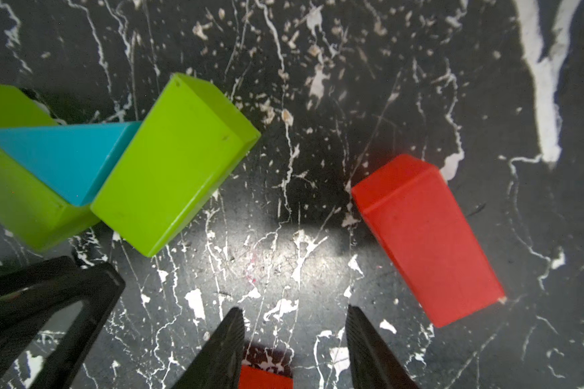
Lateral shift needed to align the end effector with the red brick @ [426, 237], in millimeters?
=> right: 45 millimeters
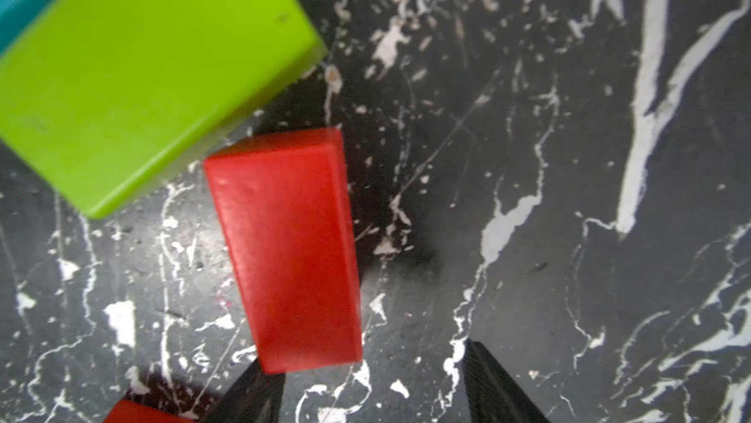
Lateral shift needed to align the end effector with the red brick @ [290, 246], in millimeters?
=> left: 21 millimeters
